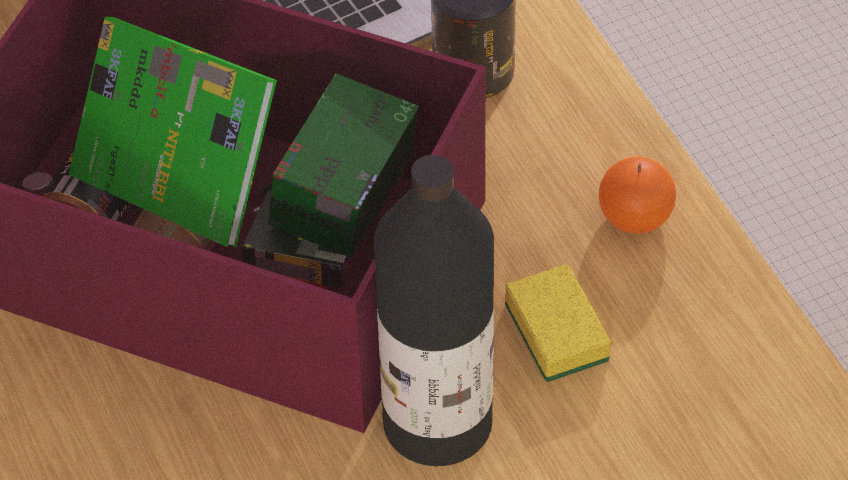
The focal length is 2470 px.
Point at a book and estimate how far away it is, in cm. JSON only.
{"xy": [172, 130], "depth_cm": 197.3}
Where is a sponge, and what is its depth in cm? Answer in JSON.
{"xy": [557, 322], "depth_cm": 200.9}
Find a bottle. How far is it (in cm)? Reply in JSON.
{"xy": [435, 319], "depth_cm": 180.6}
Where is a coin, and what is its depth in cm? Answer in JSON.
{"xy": [36, 181], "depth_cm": 207.5}
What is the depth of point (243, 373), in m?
1.984
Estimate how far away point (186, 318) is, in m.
1.956
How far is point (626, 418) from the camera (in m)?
1.983
